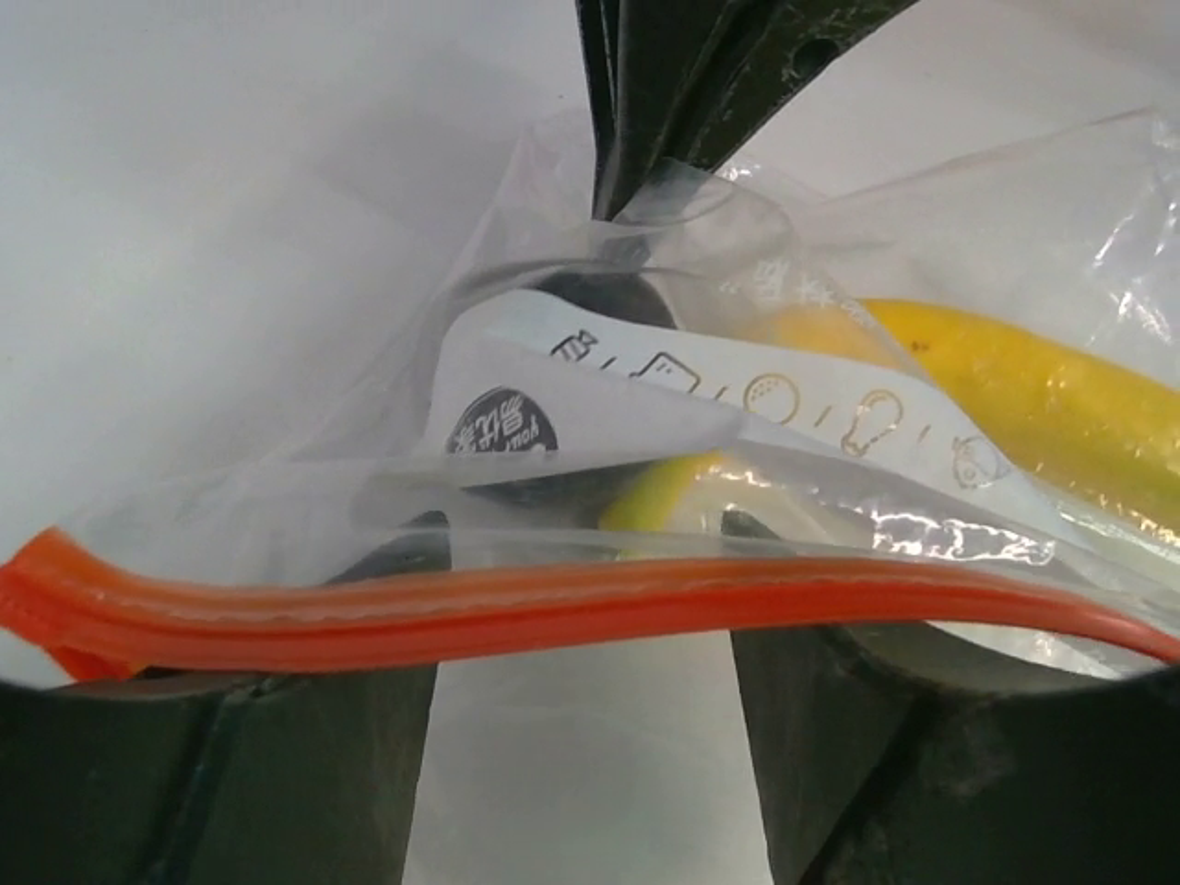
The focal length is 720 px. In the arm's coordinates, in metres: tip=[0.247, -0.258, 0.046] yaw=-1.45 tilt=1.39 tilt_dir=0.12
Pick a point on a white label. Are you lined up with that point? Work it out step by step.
White label: at (701, 389)
Where the gripper would land if it went straight down: (584, 533)
Offset right in the picture ≈ 0.018 m
Offset up in the picture ≈ 0.008 m
Picture right, in the arm's axes = (cos(yaw), sin(yaw)) = (cos(-1.45), sin(-1.45)) = (0.121, -0.993)
Picture up, in the arm's axes = (-sin(yaw), cos(yaw)) = (0.993, 0.121)
Move = offset right · picture right + offset up · picture up = 0.018 · (0.121, -0.993) + 0.008 · (0.993, 0.121) = (0.010, -0.017) m
Goal = tip + move = (0.247, -0.258) + (0.010, -0.017) = (0.257, -0.275) m
Length of the move = √(0.010² + (-0.017)²) = 0.01972 m
Lined up (within 0.02 m)? 0.01972 < 0.02, so yes
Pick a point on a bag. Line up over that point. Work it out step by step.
Bag: at (1035, 397)
Where the gripper would land if it went straight down: (584, 533)
Offset right in the picture ≈ 0.104 m
Offset up in the picture ≈ 0.033 m
Picture right, in the arm's axes = (cos(yaw), sin(yaw)) = (cos(-1.45), sin(-1.45)) = (0.121, -0.993)
Picture up, in the arm's axes = (-sin(yaw), cos(yaw)) = (0.993, 0.121)
Move = offset right · picture right + offset up · picture up = 0.104 · (0.121, -0.993) + 0.033 · (0.993, 0.121) = (0.045, -0.099) m
Goal = tip + move = (0.247, -0.258) + (0.045, -0.099) = (0.292, -0.357) m
Length of the move = √(0.045² + (-0.099)²) = 0.109 m
Lined up before moving (within 0.02 m)? 0.109 ≥ 0.02, so no
